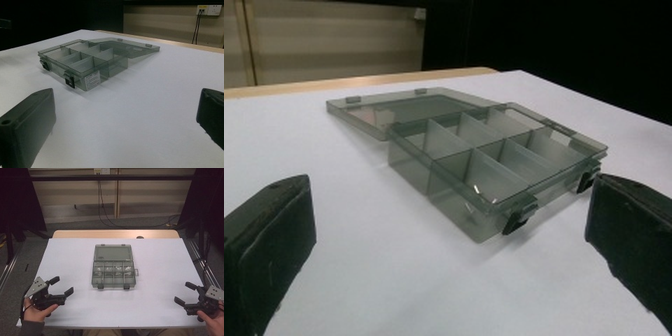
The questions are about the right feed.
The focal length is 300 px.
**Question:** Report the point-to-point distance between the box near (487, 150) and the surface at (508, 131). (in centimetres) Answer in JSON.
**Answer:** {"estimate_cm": 7.7}

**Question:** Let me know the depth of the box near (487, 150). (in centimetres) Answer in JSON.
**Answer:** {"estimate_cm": 29.3}

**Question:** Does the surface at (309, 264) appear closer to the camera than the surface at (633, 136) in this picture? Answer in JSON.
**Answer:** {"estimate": true}

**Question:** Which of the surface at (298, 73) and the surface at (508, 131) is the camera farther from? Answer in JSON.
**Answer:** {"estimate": "surface at (298, 73)"}

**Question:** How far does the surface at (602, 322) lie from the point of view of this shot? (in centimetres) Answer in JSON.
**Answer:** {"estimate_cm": 20.0}

